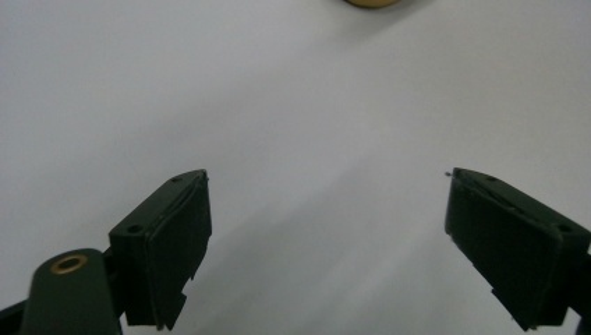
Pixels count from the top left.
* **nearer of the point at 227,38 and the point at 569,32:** point at 227,38
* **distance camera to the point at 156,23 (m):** 0.190
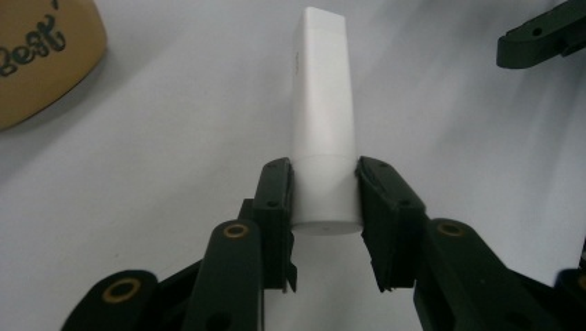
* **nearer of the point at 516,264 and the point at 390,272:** point at 390,272
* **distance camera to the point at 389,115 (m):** 0.166
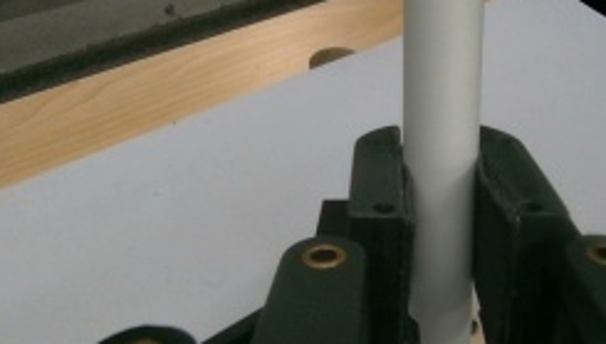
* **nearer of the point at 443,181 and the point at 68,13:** point at 443,181
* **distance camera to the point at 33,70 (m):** 1.359
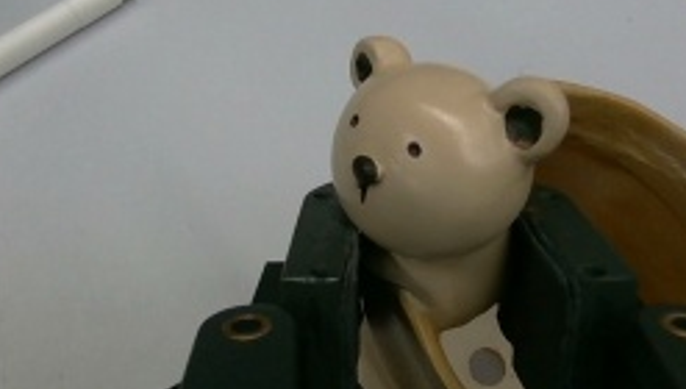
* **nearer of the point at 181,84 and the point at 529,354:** point at 529,354
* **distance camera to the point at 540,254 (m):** 0.080
